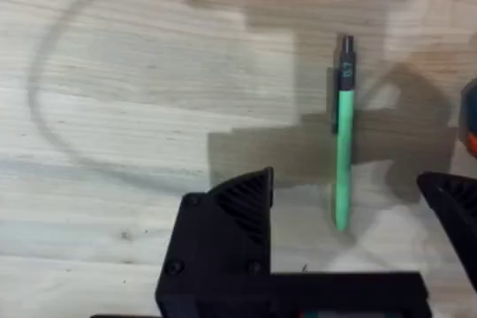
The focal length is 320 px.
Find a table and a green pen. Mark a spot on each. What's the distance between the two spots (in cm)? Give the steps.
Table: pixel (126, 132), depth ≈ 22.7 cm
Green pen: pixel (344, 151), depth ≈ 23.5 cm
Difference across the image ≈ 15.5 cm
Depth difference = 23.5 - 22.7 = 0.8 cm
Total distance = √(difference across the image² + depth difference²) = √(15.5² + 0.8²) = 15.5 cm
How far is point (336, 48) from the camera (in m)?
0.215
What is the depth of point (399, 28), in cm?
21.3
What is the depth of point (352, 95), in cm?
21.9
